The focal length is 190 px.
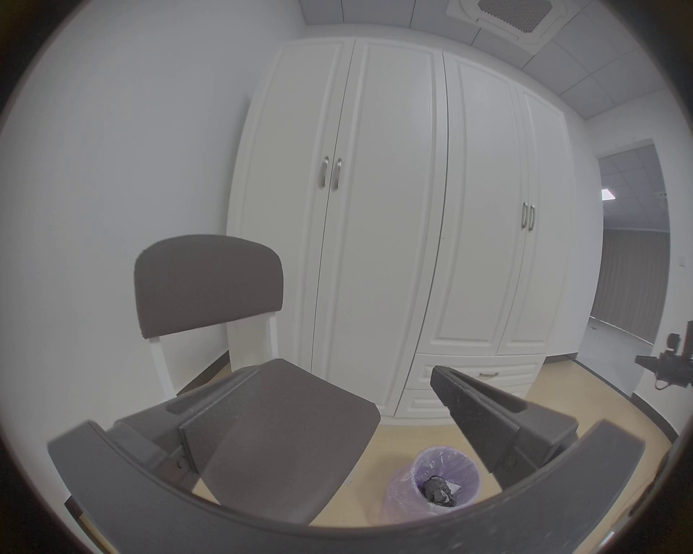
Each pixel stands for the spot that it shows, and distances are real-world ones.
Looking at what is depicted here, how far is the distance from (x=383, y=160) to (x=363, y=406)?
73.5cm

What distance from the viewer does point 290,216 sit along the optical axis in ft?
2.012

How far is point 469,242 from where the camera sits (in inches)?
23.12

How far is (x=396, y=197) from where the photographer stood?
580 millimetres

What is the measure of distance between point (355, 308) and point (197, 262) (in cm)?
49.6

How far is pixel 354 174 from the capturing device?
22.63 inches

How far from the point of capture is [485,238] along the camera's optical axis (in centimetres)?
57.9

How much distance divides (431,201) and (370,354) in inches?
23.43

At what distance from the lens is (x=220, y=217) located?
798mm

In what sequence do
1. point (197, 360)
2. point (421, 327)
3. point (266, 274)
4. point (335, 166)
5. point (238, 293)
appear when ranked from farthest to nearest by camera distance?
1. point (197, 360)
2. point (421, 327)
3. point (335, 166)
4. point (266, 274)
5. point (238, 293)

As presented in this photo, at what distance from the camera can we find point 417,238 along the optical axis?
0.599 m

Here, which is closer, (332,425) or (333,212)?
(332,425)

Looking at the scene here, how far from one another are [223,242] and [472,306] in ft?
2.705

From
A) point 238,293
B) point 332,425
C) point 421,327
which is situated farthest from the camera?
point 421,327

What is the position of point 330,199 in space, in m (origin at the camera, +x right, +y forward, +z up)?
(-0.052, 0.595, 0.259)

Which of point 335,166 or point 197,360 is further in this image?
point 197,360

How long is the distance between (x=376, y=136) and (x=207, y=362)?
1.315m

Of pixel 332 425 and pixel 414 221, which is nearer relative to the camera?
pixel 332 425

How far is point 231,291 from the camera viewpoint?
401 millimetres

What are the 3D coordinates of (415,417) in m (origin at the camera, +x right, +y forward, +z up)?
(0.334, 0.731, -0.668)

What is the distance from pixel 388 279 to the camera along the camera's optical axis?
630 millimetres

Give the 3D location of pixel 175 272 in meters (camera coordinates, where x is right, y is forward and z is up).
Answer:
(-0.334, 0.288, 0.011)

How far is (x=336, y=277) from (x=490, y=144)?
31.23 inches
